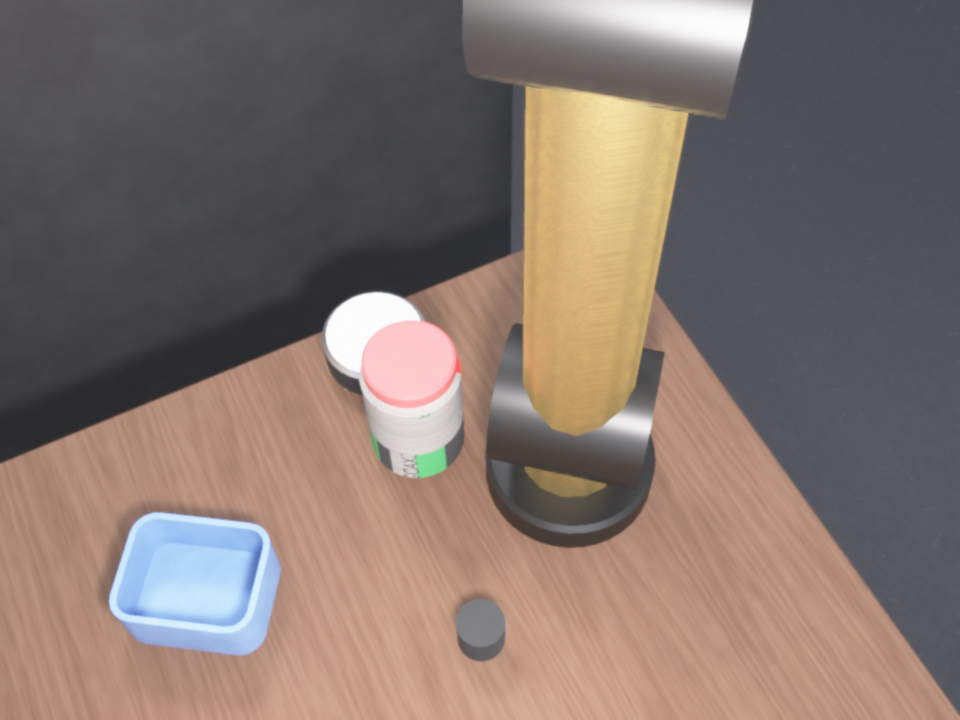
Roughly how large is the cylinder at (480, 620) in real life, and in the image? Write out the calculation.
Actual size ≈ 4.3 cm
Edge pixels: (480, 599), (480, 661)
Apparent size = 661 - 599 = 62 px
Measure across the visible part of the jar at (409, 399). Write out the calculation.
Actual size ≈ 7.0 cm
Edge pixels: (365, 408), (461, 389)
Apparent size = √((461 - 365)² + (408 - 389)²) = 98 px
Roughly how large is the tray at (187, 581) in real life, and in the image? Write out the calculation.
Actual size ≈ 11.1 cm
Edge pixels: (117, 573), (275, 593)
Apparent size = √((275 - 117)² + (593 - 573)²) = 159 px
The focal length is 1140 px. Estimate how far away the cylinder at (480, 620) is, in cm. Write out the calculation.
Depth = focal length · actual size / apparent size = 1140 · 4.3 / 62 = 79.1 cm
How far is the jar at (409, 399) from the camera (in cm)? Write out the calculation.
Depth = focal length · actual size / apparent size = 1140 · 7.0 / 98 = 81.4 cm
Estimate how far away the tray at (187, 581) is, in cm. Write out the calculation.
Depth = focal length · actual size / apparent size = 1140 · 11.1 / 159 = 79.6 cm
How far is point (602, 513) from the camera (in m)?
0.83
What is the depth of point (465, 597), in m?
0.83
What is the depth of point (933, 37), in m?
2.02
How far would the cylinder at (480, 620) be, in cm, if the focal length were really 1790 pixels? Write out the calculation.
Depth = focal length · actual size / apparent size = 1790 · 4.3 / 62 = 124.1 cm
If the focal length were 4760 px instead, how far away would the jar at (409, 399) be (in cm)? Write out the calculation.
Depth = focal length · actual size / apparent size = 4760 · 7.0 / 98 = 340.0 cm
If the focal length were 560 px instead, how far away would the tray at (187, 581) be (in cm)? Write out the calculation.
Depth = focal length · actual size / apparent size = 560 · 11.1 / 159 = 39.1 cm
